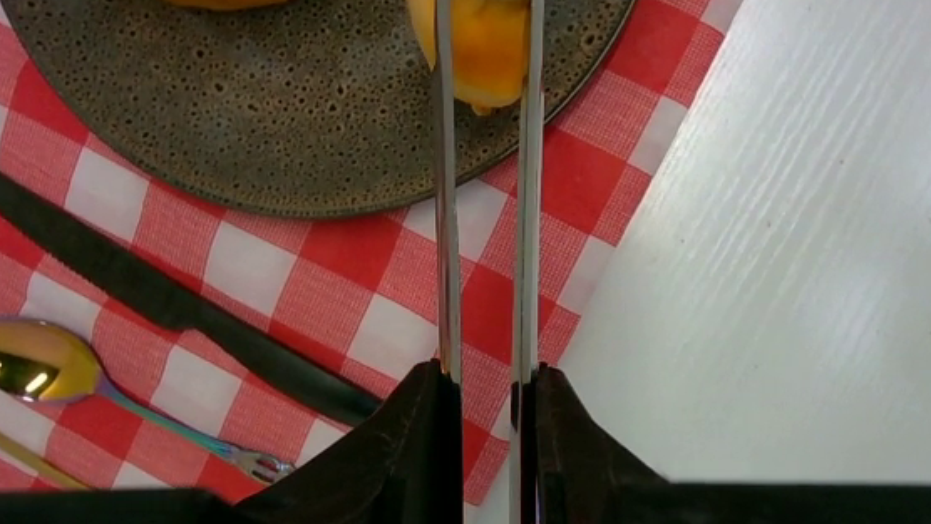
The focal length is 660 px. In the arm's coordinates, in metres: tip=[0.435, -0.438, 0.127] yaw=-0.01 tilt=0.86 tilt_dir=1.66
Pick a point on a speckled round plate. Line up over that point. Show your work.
Speckled round plate: pixel (267, 133)
Spot straight below the gripper: (532, 345)
Gap right in the image ≈ -0.097 m
Gap up in the image ≈ 0.079 m
Image right, in the arm's axes = (cos(yaw), sin(yaw)) = (cos(-0.01), sin(-0.01)) = (1.000, -0.010)
Image up, in the arm's axes = (-sin(yaw), cos(yaw)) = (0.010, 1.000)
Move = gap right · image right + gap up · image up = -0.097 · (1.000, -0.010) + 0.079 · (0.010, 1.000) = (-0.096, 0.080) m
Target = tip + move = (0.435, -0.438) + (-0.096, 0.080) = (0.339, -0.358) m
Length of the move = √((-0.096)² + 0.080²) = 0.125 m
Lined up to begin with (within 0.02 m)? 0.125 ≥ 0.02, so no
